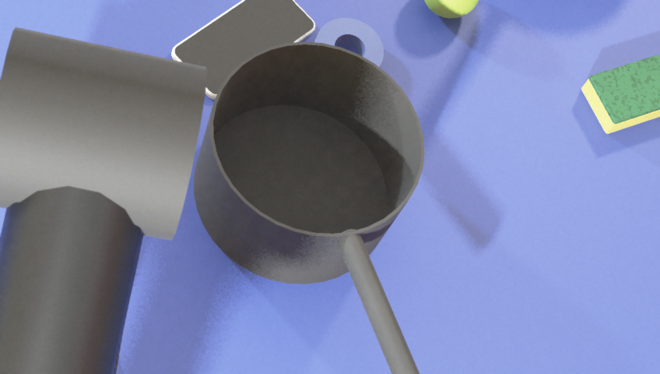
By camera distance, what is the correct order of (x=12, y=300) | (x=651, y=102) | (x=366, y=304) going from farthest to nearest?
(x=651, y=102) > (x=366, y=304) > (x=12, y=300)

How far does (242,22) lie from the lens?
5.349 ft

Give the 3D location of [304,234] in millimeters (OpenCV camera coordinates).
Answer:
(-22, 41, 1421)

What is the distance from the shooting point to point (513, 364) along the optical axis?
1.539 meters

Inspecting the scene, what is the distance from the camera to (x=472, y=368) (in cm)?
152.8

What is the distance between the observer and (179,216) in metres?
0.864

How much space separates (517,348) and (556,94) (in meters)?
0.294

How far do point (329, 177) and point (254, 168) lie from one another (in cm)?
7.5

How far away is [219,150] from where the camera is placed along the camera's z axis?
156.4 centimetres

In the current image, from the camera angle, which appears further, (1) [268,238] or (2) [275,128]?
(2) [275,128]

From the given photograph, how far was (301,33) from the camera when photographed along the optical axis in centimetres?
164.1

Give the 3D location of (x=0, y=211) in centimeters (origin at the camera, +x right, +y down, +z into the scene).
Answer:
(-30.4, 2.3, 148.8)

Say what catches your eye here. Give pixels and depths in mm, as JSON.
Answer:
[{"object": "pot", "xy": [311, 172], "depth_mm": 1577}]

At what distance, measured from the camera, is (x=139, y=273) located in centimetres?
149.3

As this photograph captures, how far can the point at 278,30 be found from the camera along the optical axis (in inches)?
64.41

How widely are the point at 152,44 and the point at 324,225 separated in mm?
253

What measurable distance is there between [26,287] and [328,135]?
775 mm

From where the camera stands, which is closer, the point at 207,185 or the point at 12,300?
the point at 12,300
